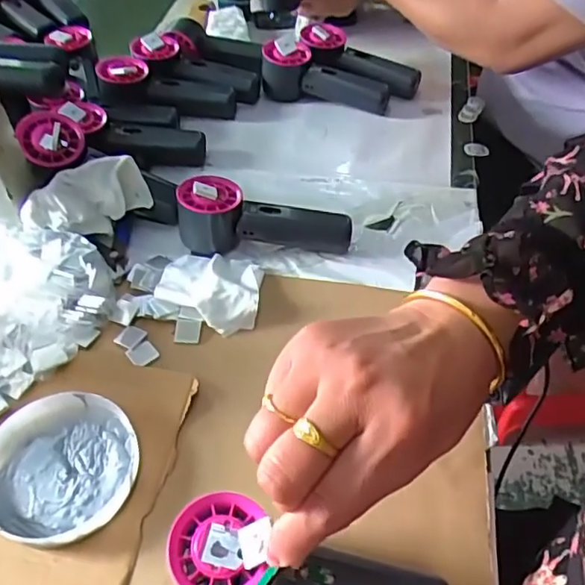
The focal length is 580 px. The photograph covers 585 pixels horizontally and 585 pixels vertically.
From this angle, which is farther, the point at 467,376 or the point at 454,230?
the point at 454,230

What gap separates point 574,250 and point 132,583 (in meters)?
0.32

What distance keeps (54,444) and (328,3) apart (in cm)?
69.1

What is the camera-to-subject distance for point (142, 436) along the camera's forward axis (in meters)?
0.41

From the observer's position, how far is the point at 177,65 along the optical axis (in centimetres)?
71.0

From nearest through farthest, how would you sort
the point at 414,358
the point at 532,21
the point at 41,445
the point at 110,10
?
1. the point at 414,358
2. the point at 41,445
3. the point at 532,21
4. the point at 110,10

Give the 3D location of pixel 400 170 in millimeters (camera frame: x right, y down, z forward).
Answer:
(117, -132, 626)

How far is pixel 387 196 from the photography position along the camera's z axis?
1.950 ft

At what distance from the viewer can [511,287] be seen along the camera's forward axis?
0.29 metres

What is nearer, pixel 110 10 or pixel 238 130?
pixel 238 130

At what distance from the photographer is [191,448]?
0.41 metres

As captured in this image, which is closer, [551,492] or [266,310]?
[266,310]

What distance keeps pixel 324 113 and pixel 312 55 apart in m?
0.08

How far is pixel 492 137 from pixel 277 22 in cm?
35.3

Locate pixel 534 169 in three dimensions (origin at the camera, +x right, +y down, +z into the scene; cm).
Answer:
(33.6, -17.0, 80.1)

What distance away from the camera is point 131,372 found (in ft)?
1.47

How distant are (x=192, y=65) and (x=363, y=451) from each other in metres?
0.62

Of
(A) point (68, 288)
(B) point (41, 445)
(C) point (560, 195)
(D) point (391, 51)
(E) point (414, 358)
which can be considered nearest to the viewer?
(E) point (414, 358)

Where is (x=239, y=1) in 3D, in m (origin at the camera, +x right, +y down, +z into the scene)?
(-0.080, -0.437, 0.870)

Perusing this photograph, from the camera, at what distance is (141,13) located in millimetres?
1141

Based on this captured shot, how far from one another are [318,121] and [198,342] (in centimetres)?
34.9

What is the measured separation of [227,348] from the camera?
467 mm

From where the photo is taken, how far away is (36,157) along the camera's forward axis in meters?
0.52
